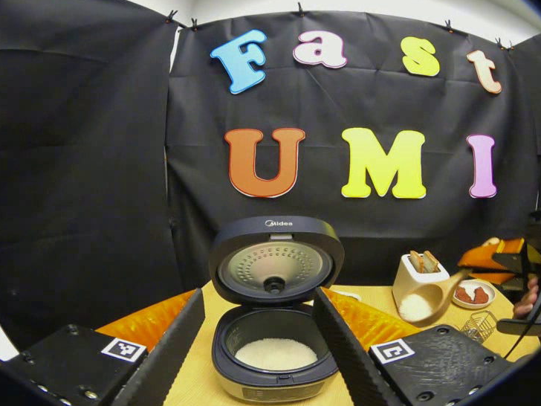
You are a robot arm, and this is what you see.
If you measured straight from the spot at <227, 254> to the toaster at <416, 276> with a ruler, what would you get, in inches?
19.4 in

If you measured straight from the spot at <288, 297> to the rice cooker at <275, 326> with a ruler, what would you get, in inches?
3.7 in

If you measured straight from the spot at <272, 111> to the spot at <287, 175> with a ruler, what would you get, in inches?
11.2 in

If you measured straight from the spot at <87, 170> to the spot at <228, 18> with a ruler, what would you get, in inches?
37.4 in

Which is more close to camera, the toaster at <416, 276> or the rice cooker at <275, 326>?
the rice cooker

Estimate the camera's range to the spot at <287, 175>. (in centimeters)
86.0 cm

